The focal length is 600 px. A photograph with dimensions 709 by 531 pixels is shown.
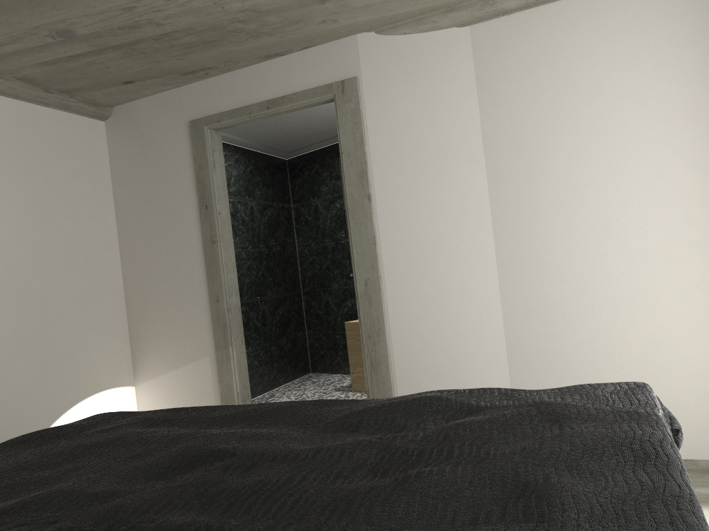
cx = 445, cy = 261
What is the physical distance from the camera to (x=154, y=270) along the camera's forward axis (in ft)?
15.7

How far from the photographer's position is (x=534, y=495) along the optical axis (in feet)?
3.73

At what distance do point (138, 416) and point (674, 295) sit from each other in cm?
269

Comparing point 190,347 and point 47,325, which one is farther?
point 190,347

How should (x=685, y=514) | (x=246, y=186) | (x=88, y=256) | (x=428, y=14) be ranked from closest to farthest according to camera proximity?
(x=685, y=514) < (x=428, y=14) < (x=88, y=256) < (x=246, y=186)

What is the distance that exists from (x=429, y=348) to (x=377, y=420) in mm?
2038

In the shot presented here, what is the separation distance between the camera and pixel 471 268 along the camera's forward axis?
3.81 metres

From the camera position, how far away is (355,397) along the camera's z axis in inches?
236

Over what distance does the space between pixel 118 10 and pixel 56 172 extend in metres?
1.74

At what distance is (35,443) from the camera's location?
82.0 inches

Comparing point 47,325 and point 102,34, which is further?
point 47,325

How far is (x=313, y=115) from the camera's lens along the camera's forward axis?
599cm

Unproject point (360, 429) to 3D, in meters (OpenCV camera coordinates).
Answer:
(-0.25, 0.50, 1.78)

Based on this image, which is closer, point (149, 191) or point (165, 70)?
point (165, 70)

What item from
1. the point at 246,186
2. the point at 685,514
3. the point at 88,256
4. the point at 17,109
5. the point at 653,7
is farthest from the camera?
the point at 246,186

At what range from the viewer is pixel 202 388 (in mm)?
4635

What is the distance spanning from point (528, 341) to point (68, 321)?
3313mm

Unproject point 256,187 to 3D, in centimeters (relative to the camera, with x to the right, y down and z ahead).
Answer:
(-221, -87, 708)

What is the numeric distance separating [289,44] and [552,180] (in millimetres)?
1960

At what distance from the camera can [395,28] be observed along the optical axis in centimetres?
386

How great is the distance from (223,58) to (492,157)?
6.49 feet

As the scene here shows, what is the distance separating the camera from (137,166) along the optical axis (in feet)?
15.8

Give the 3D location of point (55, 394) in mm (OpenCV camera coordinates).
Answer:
(-2718, 932, 4220)
